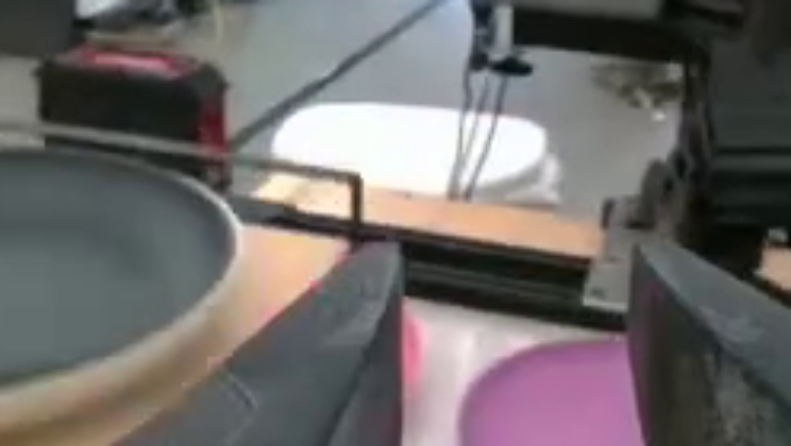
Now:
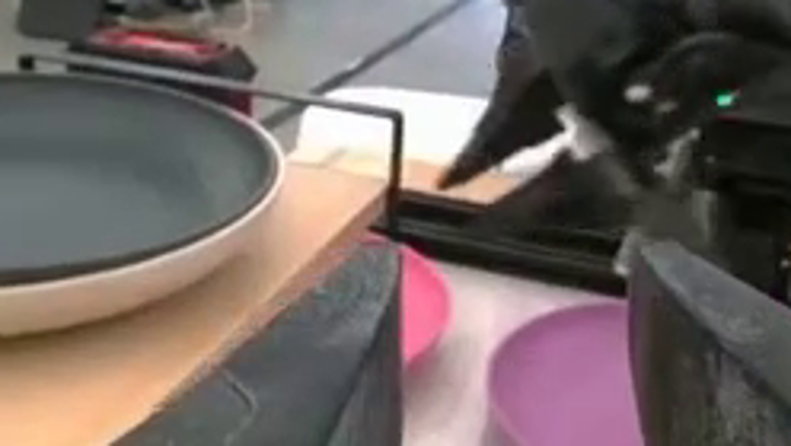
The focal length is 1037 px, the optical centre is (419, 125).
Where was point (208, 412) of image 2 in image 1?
on the gripper
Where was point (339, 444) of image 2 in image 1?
on the gripper
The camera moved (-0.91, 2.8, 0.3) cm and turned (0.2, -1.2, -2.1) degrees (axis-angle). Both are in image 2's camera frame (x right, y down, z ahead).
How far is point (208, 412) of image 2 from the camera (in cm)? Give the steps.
Same point in image 1: it moves with the camera, so can't triangulate
Estimated depth: about 7.0 cm
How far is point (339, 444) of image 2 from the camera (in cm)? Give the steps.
Same point in image 1: it moves with the camera, so can't triangulate
Estimated depth: about 7.1 cm
